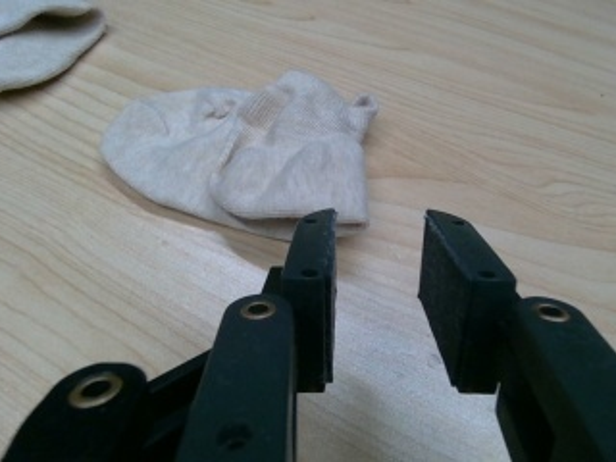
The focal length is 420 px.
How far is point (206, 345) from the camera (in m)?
0.134
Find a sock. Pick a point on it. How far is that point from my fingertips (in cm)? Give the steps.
Where the fingertips would meet: at (378, 255), depth ~ 11.2 cm
Sock: at (243, 158), depth ~ 16.7 cm
Ahead = object depth - fingertip depth = 16.7 - 11.2 = 5.5 cm
Right of the fingertips ~ -5.0 cm
Down from the fingertips ~ -3.5 cm
Total distance = sqrt(ahead**2 + right**2 + down**2) = sqrt(5.5**2 + (-5.0)**2 + (-3.5)**2) = 8.2 cm
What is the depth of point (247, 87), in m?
0.216
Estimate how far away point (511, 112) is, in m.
0.230
